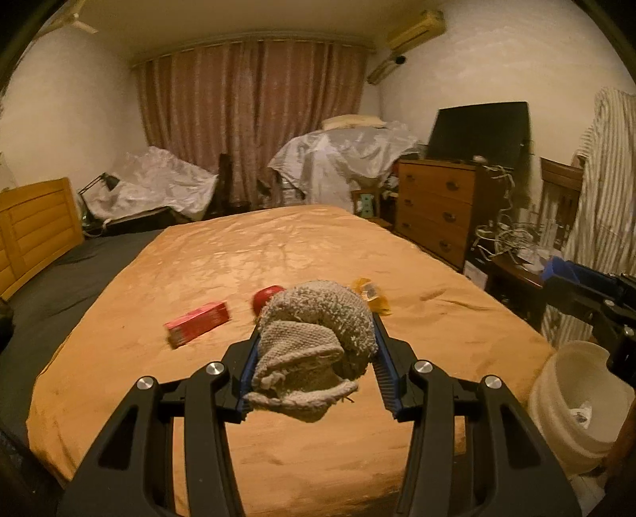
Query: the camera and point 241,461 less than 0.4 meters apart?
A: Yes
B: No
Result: A
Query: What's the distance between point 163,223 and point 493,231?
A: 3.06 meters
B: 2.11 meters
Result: B
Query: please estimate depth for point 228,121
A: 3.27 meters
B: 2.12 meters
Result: B
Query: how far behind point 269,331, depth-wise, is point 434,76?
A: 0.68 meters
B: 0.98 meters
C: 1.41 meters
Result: C
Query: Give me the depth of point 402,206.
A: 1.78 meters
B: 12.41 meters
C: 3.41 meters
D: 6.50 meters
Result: A
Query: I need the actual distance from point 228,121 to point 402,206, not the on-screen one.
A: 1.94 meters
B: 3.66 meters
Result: A
